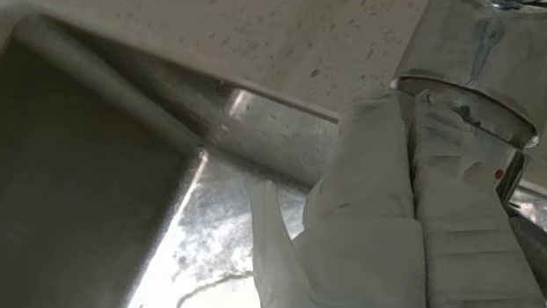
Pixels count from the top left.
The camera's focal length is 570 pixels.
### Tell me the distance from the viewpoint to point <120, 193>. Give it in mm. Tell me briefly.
Depth: 426 mm.

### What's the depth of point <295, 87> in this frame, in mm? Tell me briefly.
Roughly 248 mm.

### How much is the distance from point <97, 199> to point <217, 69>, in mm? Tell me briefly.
Roughly 186 mm.

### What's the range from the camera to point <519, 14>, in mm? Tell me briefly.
152 mm, roughly.

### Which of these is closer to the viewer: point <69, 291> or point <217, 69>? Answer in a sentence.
I'd say point <217, 69>.

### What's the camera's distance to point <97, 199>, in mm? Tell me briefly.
Close to 408 mm.

